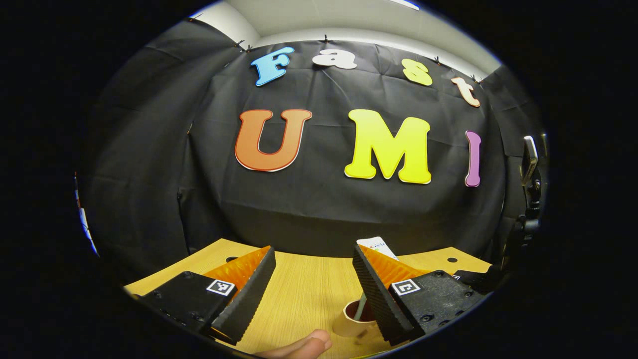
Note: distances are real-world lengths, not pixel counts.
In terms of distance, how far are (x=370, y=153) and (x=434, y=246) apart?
1.707 ft

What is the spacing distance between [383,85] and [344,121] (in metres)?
0.319

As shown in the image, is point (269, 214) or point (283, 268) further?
point (269, 214)

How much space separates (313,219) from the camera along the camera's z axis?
1.614ft

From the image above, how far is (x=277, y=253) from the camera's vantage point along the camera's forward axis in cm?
47.7

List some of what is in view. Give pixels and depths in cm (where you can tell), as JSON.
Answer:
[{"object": "toothpaste tube", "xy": [379, 247]}, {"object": "beige cylindrical cup", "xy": [355, 319]}, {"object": "desktop", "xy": [309, 284], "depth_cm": 32.6}]

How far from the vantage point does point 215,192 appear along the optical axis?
50.1cm

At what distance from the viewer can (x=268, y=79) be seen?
0.581 metres

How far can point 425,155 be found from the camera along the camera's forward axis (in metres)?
0.507

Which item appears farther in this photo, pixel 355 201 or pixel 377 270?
pixel 355 201

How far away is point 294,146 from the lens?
0.541m

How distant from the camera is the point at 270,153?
0.538 meters

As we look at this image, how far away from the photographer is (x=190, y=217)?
0.487 m

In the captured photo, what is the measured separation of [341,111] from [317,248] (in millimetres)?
567

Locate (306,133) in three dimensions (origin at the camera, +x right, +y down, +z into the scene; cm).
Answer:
(-4.1, -20.4, 54.8)

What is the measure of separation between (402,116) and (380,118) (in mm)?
109

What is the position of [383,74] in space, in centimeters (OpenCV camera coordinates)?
(33.1, -62.6, 56.7)

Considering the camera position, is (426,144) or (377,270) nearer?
(377,270)
